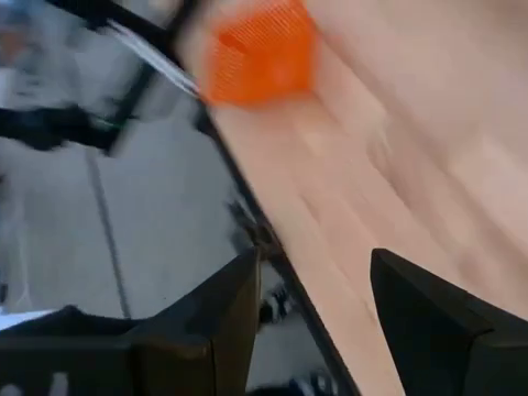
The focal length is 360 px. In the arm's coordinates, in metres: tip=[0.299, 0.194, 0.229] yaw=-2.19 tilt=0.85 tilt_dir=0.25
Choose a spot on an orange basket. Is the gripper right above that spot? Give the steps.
Orange basket: at (261, 62)
Where the gripper would land: (496, 257)
Error right in the picture ≈ -0.270 m
Error up in the picture ≈ 0.268 m
Picture right, in the arm's axes = (cos(yaw), sin(yaw)) = (cos(-2.19), sin(-2.19)) = (-0.580, -0.814)
Picture up, in the arm's axes = (-sin(yaw), cos(yaw)) = (0.814, -0.580)
Move = error right × picture right + error up × picture up = -0.270 × (-0.580, -0.814) + 0.268 × (0.814, -0.580) = (0.375, 0.064) m
Target = tip + move = (0.299, 0.194) + (0.375, 0.064) = (0.674, 0.258) m
Length of the move = √(0.375² + 0.064²) = 0.380 m
Lined up (within 0.02 m)? 0.380 ≥ 0.02, so no
